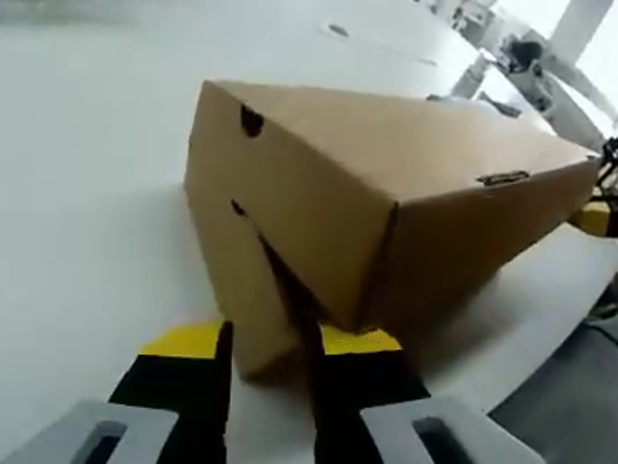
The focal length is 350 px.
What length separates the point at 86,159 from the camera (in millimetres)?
221

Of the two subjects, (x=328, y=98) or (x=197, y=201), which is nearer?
(x=328, y=98)

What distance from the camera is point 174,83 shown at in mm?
307

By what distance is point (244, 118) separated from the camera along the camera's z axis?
0.488 feet

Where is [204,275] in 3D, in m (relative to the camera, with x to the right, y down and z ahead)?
(-0.065, 0.029, 0.216)

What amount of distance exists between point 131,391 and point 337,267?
0.211 feet

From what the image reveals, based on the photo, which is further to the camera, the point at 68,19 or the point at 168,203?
the point at 68,19

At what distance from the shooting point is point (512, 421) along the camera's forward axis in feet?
0.799

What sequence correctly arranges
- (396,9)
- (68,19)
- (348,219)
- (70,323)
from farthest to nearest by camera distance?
(396,9) > (68,19) > (70,323) > (348,219)

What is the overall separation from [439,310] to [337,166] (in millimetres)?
225

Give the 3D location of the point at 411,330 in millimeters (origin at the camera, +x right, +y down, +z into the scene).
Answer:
(80, 78, 257)

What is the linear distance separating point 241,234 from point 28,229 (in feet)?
0.486

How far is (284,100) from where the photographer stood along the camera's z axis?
0.159 meters

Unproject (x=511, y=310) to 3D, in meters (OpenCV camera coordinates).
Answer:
(0.209, 0.089, 0.315)

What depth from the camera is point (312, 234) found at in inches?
4.30

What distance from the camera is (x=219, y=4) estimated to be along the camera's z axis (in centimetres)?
45.4

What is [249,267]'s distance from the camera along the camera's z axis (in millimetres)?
151

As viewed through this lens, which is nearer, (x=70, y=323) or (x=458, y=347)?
(x=70, y=323)

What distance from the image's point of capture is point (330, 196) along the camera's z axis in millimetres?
101

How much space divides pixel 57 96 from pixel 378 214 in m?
0.304

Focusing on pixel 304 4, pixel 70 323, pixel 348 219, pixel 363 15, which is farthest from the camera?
pixel 363 15

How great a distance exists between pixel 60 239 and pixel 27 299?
47 mm

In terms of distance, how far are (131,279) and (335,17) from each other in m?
0.631
